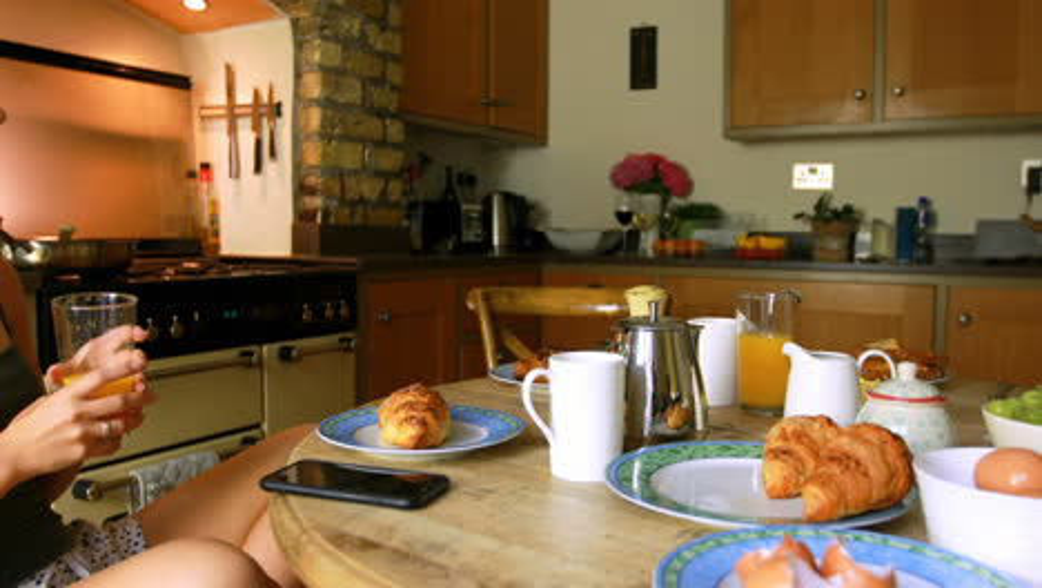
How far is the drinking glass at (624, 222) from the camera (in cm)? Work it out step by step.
Edges: (620, 191), (632, 251)
Physical span ≈ 28.3 cm
Span in pixels = √((632 − 620)² + (251 − 191)²) = 61 px
Focal length ≈ 820 px
Depth = focal length × physical span / span in pixels = 820 × 28.3 / 61 = 380.4 cm
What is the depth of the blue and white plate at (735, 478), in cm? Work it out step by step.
Edges: (607, 485), (914, 485)
Physical span ≈ 28.0 cm
Span in pixels = 914 − 607 = 307 px
Depth = focal length × physical span / span in pixels = 820 × 28.0 / 307 = 74.8 cm
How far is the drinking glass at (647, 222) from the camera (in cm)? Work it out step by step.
Edges: (647, 193), (649, 257)
Physical span ≈ 28.4 cm
Span in pixels = √((649 − 647)² + (257 − 193)²) = 64 px
Depth = focal length × physical span / span in pixels = 820 × 28.4 / 64 = 363.9 cm
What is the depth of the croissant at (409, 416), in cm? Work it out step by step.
Edges: (377, 416), (450, 416)
Physical span ≈ 7.7 cm
Span in pixels = 450 − 377 = 73 px
Depth = focal length × physical span / span in pixels = 820 × 7.7 / 73 = 86.5 cm
